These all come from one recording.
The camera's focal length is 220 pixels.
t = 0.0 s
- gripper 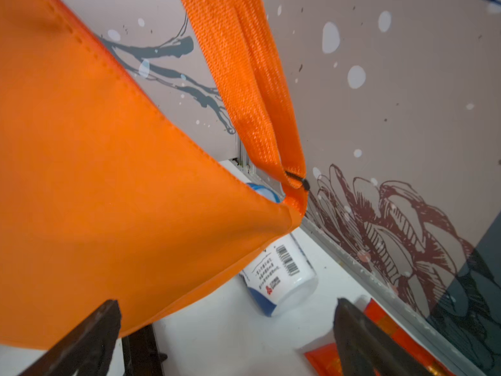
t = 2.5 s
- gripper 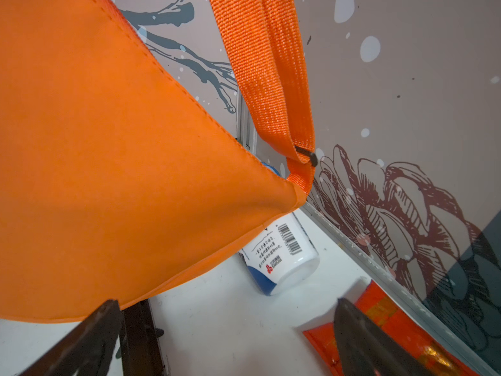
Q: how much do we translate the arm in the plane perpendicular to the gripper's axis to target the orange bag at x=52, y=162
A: 7.8 centimeters to the left and 5.4 centimeters up.
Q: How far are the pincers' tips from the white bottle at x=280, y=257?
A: 10.5 centimeters.
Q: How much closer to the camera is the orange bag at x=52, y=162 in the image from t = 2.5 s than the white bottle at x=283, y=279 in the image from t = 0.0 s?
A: 9.7 centimeters.
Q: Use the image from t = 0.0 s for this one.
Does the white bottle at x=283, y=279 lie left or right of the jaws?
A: Right.
